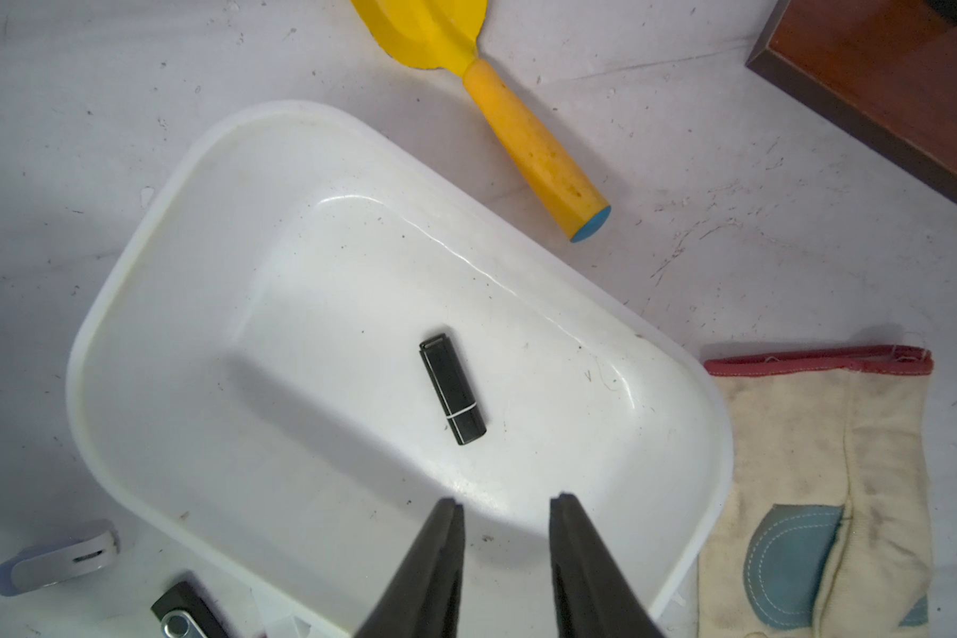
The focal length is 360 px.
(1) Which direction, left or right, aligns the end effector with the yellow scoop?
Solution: left
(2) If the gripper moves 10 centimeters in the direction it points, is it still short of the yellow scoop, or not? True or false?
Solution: true
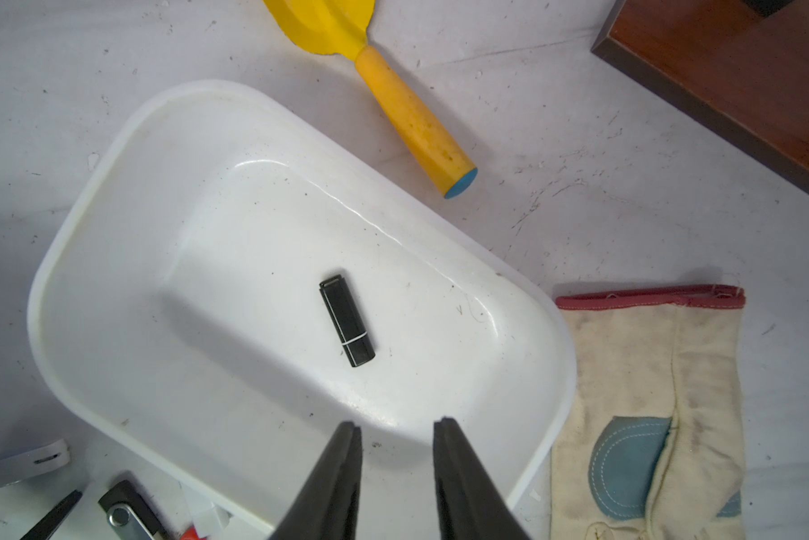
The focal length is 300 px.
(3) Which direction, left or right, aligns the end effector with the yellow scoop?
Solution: left
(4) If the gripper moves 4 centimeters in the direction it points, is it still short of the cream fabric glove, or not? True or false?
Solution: true
